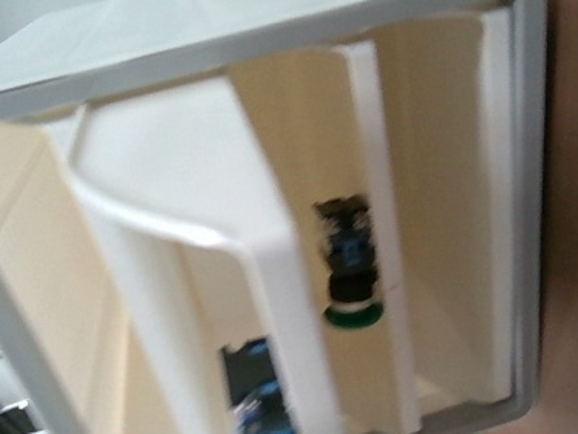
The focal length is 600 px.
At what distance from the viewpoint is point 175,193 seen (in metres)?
0.166

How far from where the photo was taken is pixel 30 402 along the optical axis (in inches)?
12.45

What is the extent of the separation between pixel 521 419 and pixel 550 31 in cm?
26.9

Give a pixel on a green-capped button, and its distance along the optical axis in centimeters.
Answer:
(351,288), 36.7 centimeters

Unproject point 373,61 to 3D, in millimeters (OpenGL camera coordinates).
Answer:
(38, 69, -270)

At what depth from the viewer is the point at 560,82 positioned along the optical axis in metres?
0.285

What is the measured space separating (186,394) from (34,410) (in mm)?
80

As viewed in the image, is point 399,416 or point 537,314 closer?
point 537,314

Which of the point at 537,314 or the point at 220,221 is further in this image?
the point at 537,314

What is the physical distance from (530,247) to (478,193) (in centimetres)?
4.3

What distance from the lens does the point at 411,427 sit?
37.6cm

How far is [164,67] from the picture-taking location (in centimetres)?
25.3

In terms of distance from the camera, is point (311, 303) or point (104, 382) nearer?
point (311, 303)

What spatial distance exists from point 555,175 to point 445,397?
176 millimetres

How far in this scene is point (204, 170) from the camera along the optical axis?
178 mm

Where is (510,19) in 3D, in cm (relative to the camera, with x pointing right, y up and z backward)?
(10.2, 9.0, -27.7)

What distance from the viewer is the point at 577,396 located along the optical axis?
1.072 feet

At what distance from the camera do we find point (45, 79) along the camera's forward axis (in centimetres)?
25.1
